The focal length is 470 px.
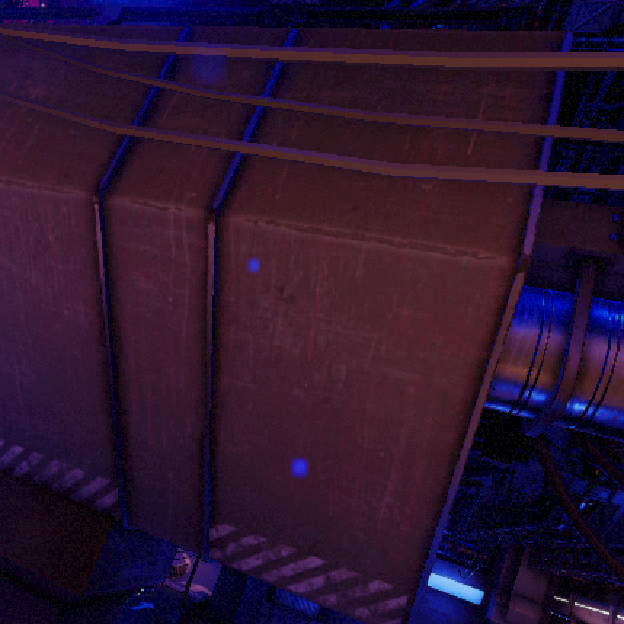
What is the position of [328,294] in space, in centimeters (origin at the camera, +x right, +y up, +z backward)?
(14, 15, -461)

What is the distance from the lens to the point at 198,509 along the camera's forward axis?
6105 millimetres

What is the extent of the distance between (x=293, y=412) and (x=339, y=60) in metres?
4.22

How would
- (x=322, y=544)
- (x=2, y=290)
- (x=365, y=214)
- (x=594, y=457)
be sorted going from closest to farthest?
1. (x=365, y=214)
2. (x=322, y=544)
3. (x=2, y=290)
4. (x=594, y=457)

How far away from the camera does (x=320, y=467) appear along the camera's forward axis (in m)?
5.25

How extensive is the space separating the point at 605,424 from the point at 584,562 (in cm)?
1855

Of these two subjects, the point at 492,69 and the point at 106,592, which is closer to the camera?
the point at 492,69

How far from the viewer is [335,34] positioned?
5.67 m

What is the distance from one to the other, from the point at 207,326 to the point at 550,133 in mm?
3976

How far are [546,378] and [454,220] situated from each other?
105 inches

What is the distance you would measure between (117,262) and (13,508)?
4.93 m

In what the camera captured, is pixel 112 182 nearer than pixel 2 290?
Yes

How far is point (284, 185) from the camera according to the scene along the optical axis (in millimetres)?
4767

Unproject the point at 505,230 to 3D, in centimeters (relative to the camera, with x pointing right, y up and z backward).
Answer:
(162, 66, -418)

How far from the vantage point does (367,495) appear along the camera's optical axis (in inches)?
204

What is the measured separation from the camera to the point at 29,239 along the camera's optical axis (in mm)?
5578

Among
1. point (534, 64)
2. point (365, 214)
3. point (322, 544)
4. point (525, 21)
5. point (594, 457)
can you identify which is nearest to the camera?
point (534, 64)

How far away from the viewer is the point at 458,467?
15.3 feet

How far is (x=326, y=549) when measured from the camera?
18.4 ft

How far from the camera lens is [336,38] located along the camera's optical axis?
222 inches

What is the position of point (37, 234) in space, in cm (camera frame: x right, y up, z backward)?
(-337, 92, -552)

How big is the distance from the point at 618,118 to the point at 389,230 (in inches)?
696
